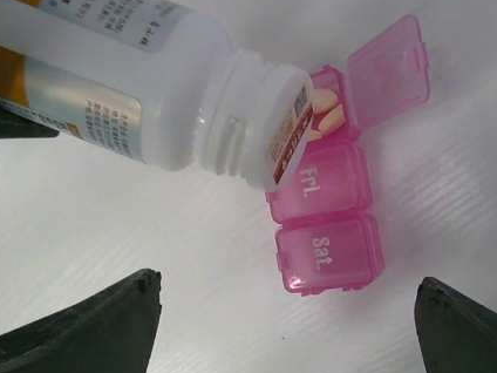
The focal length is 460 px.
Carrying the bright-pink pill box seen at [329, 248] to the bottle means a horizontal move to the left in the frame.
For the bottle versus the bright-pink pill box seen at [329, 248] in the camera frame, the vertical direction is up.
